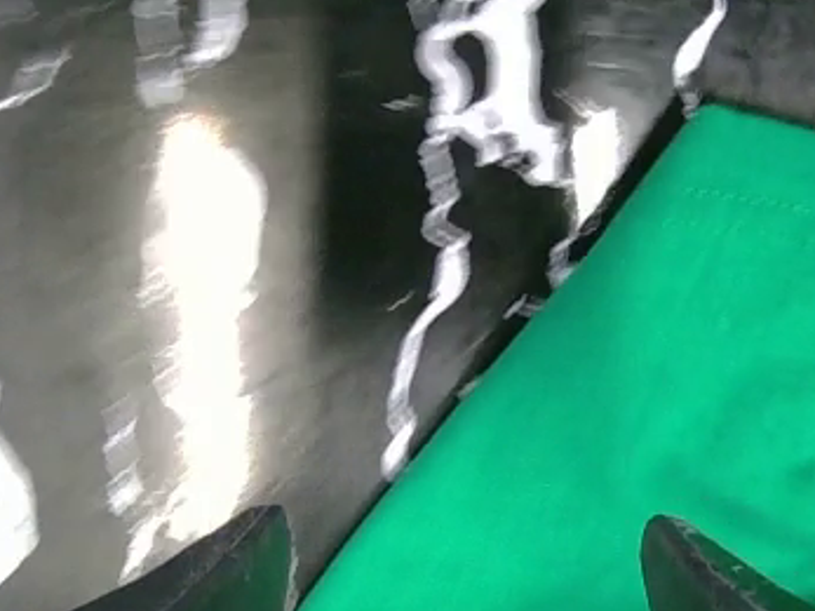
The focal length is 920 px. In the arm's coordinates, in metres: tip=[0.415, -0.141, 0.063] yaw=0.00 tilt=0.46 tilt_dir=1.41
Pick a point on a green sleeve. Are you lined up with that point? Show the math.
Green sleeve: at (759, 316)
Spot straight below the gripper: (450, 405)
Offset right in the picture ≈ 0.063 m
Offset up in the picture ≈ 0.021 m
Picture right, in the arm's axes = (cos(yaw), sin(yaw)) = (cos(0.00), sin(0.00)) = (1.000, 0.000)
Picture up, in the arm's axes = (-sin(yaw), cos(yaw)) = (0.000, 1.000)
Move = offset right * picture right + offset up * picture up = 0.063 * (1.000, 0.000) + 0.021 * (0.000, 1.000) = (0.063, 0.021) m
Target = tip + move = (0.415, -0.141) + (0.063, 0.021) = (0.478, -0.120) m
Length of the move = sqrt(0.063^2 + 0.021^2) = 0.066 m
Lined up (within 0.02 m)? 0.066 >= 0.02, so no
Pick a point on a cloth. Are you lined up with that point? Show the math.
Cloth: at (468, 551)
Spot straight below the gripper: (450, 405)
Offset right in the picture ≈ 0.004 m
Offset up in the picture ≈ -0.035 m
Picture right, in the arm's axes = (cos(yaw), sin(yaw)) = (cos(0.00), sin(0.00)) = (1.000, 0.000)
Picture up, in the arm's axes = (-sin(yaw), cos(yaw)) = (0.000, 1.000)
Move = offset right * picture right + offset up * picture up = 0.004 * (1.000, 0.000) + (-0.035) * (0.000, 1.000) = (0.004, -0.035) m
Target = tip + move = (0.415, -0.141) + (0.004, -0.035) = (0.419, -0.176) m
Length of the move = sqrt(0.004^2 + (-0.035)^2) = 0.035 m
Lined up (within 0.02 m)? 0.035 >= 0.02, so no
